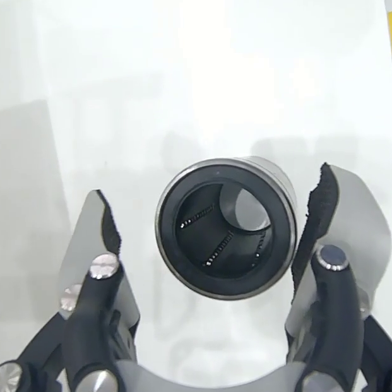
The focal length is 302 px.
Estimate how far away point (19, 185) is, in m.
0.20
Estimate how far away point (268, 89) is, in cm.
15.5
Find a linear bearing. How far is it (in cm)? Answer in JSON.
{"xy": [225, 229], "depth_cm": 15.4}
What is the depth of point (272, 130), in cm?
15.6
